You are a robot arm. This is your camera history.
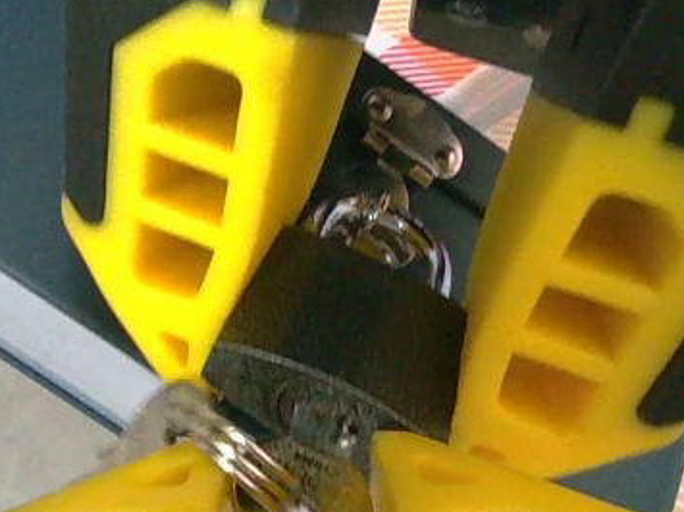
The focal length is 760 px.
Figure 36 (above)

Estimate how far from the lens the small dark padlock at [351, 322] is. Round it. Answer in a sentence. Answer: Relative to the camera, the small dark padlock at [351, 322] sits at a depth of 10 cm.
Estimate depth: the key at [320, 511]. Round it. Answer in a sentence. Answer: The camera sees the key at [320, 511] at a depth of 9 cm.
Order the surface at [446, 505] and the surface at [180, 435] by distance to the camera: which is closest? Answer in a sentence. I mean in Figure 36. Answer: The surface at [446, 505] and the surface at [180, 435] differ in depth, and the closer of them is the surface at [446, 505].
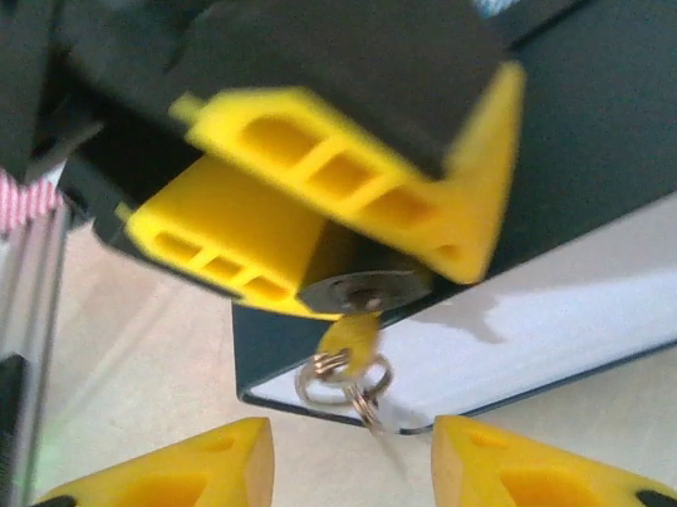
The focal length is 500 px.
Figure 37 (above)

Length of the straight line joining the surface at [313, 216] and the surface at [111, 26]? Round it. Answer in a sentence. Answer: The surface at [313, 216] and the surface at [111, 26] sit about 7 cm from each other.
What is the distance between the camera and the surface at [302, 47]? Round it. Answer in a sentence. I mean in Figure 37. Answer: In camera coordinates, the surface at [302, 47] has a depth of 6 cm.
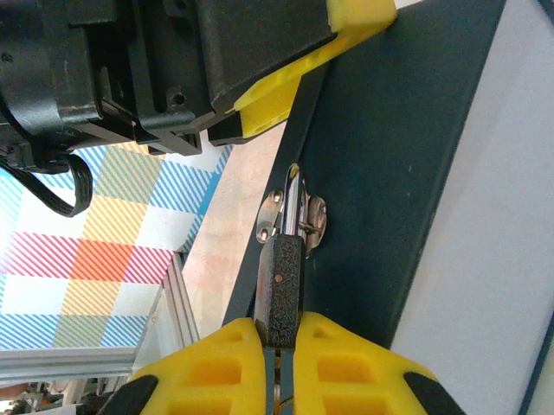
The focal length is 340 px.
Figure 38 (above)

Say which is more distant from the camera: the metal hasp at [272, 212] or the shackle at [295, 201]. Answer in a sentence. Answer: Comparing how far the metal hasp at [272, 212] and the shackle at [295, 201] are from the camera, the farther is the metal hasp.
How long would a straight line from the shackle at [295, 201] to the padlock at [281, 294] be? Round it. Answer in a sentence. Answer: In the real scene, the shackle at [295, 201] and the padlock at [281, 294] are separated by 3 cm, point to point.
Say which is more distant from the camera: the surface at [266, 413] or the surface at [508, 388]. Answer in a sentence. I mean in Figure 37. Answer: Depth comparison of the surface at [266, 413] and the surface at [508, 388]: the farther is the surface at [266, 413].
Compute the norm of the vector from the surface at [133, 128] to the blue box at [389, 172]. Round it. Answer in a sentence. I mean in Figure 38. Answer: Going straight from the surface at [133, 128] to the blue box at [389, 172] covers 8 cm.
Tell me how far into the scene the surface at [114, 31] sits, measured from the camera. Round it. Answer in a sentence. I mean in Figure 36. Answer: The surface at [114, 31] has a depth from the camera of 7 cm.
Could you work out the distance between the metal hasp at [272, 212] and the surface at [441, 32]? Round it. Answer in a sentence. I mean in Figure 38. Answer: Going straight from the metal hasp at [272, 212] to the surface at [441, 32] covers 8 cm.
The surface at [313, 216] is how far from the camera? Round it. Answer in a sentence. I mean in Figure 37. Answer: Along the camera's viewing axis, the surface at [313, 216] is 12 cm out.
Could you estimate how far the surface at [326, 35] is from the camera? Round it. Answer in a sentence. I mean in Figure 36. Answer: The distance between the lens and the surface at [326, 35] is 8 cm.
